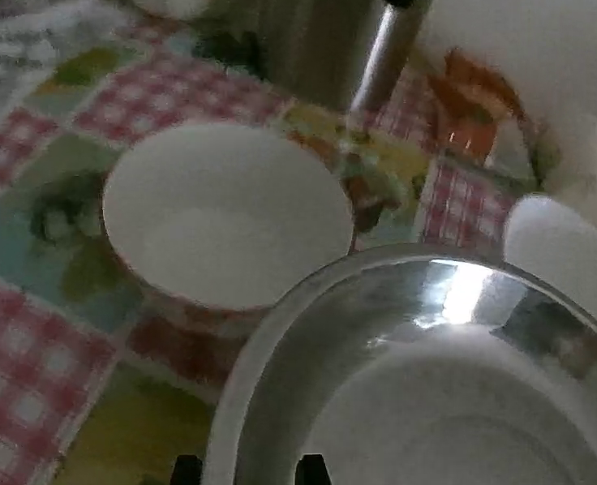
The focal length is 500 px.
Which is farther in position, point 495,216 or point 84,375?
point 495,216

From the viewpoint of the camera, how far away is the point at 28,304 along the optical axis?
0.735 feet

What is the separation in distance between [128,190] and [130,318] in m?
0.064

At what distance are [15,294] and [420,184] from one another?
27.5 cm

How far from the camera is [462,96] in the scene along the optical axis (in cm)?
38.8

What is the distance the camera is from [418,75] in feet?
1.568

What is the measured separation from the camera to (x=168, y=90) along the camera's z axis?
355mm

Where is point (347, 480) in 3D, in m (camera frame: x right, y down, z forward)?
(0.016, 0.069, 0.135)

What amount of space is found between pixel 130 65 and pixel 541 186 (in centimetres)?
34.3

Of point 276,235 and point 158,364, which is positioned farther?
point 276,235

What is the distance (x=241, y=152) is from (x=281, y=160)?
0.069 ft

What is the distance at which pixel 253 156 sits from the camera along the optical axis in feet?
0.839

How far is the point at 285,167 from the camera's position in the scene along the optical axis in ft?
0.831

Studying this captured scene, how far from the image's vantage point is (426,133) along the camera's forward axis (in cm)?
40.6

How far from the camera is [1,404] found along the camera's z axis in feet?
0.621

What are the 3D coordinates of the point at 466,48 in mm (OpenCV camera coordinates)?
(188, -223, 508)

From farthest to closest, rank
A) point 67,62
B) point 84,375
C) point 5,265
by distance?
point 67,62
point 5,265
point 84,375

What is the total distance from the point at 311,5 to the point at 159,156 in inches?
7.37

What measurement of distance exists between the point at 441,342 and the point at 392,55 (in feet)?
0.890

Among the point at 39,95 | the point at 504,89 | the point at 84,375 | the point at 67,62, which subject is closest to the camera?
the point at 84,375

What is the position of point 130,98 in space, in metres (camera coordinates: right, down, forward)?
(-0.118, -0.109, 0.340)

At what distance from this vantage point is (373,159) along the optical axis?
36.0cm

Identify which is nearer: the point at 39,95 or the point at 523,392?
the point at 523,392
